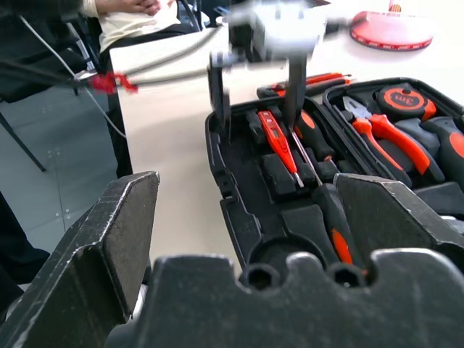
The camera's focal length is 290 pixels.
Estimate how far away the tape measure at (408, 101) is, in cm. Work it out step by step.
Real span ~ 5.8 cm
Edges: (378, 103), (431, 101)
Span in pixels = sqrt((431 - 378)**2 + (103 - 101)**2) = 53 px
Depth = focal length * real span / span in pixels = 290 * 5.8 / 53 = 31.7 cm
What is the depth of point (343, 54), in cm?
47.8
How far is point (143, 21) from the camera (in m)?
1.135
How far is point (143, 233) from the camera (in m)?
0.081
